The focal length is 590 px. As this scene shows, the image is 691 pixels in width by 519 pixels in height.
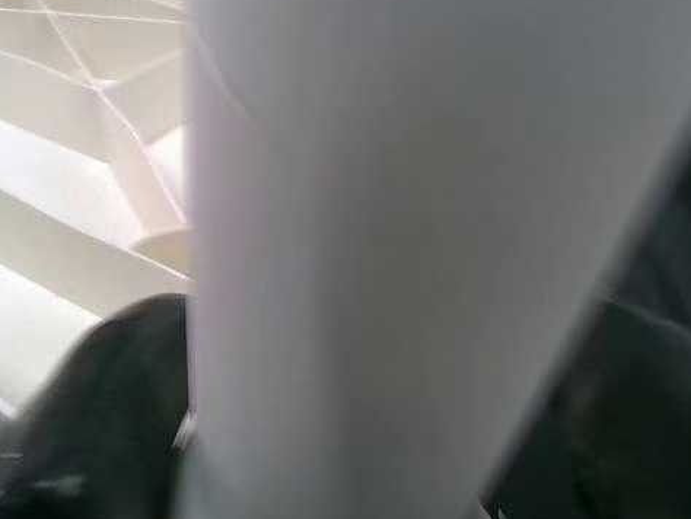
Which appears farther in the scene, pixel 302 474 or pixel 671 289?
pixel 671 289

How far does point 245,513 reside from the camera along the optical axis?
0.205 ft

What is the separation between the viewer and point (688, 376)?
0.07 meters

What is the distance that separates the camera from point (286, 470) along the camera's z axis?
0.194ft

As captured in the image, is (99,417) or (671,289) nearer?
(99,417)

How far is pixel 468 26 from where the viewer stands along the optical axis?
0.05m

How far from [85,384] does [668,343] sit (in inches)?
2.51

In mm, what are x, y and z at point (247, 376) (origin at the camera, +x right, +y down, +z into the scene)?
(-10, 12, 60)

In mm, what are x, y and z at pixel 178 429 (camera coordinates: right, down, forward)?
(-20, 20, 68)

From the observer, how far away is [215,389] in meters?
0.06

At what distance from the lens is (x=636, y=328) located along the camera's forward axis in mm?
71

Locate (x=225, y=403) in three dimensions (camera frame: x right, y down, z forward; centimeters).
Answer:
(-1.3, 1.5, 6.3)

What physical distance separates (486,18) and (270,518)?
0.169 ft

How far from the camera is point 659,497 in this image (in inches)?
2.57

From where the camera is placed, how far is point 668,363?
67mm

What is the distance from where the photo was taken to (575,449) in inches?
2.85

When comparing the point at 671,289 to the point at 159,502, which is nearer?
the point at 159,502
